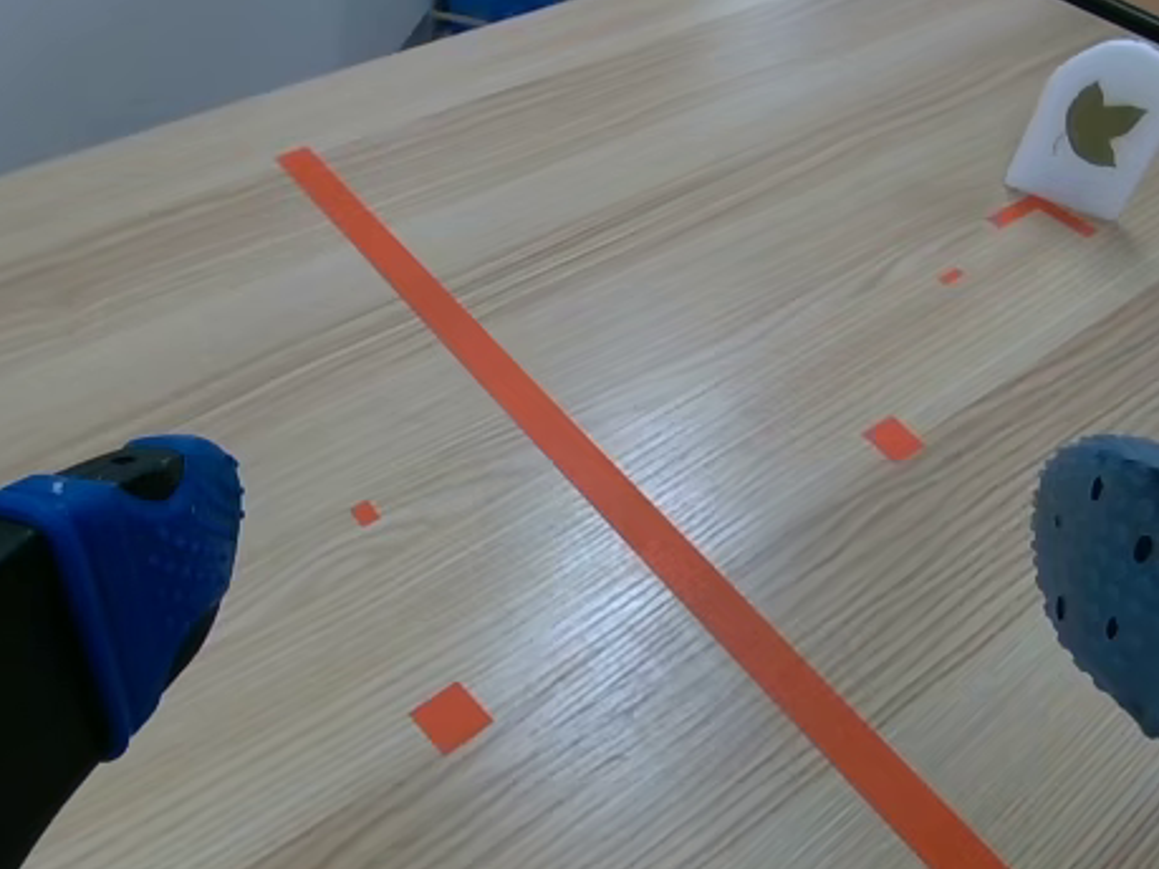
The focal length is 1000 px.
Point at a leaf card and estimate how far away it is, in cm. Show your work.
Position in the image: (1099, 127)
Edge pixels: (1061, 202), (1140, 44)
Span in pixels = √((1140 - 1061)² + (202 - 44)²) = 177 px
Physical span ≈ 8.4 cm
Distance from the camera = focal length × physical span / span in pixels = 1000 × 8.4 / 177 = 47.5 cm
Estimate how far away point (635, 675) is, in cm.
33.6
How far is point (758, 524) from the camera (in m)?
0.38
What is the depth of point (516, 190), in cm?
51.8
